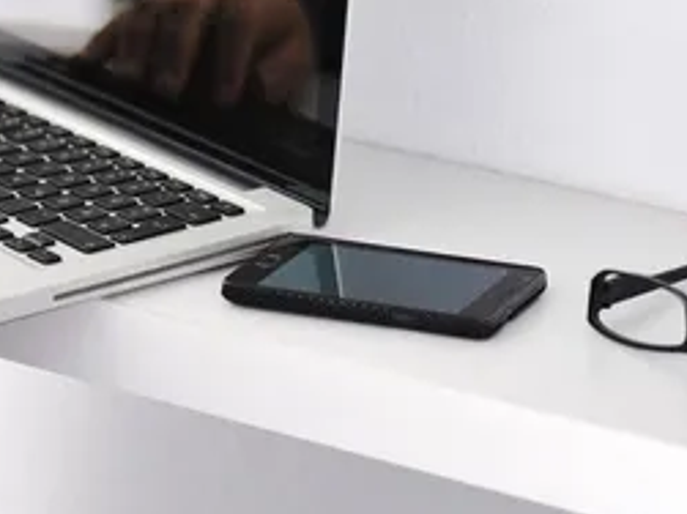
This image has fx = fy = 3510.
Let me know the depth of the smartphone at (387,285). -> 1.54 meters
Find the depth of pixel (316,88). -> 1.62 meters
How far back from the lens is the laptop keyboard at (31,181)? -> 1.65 meters
What is the distance between the camera and pixel (168,6)? -> 1.72 meters
From where this photo was taken, how far away is pixel (685,173)? -> 1.73 meters
How far is pixel (190,334) from me, looking through this camera? -> 1.51 meters
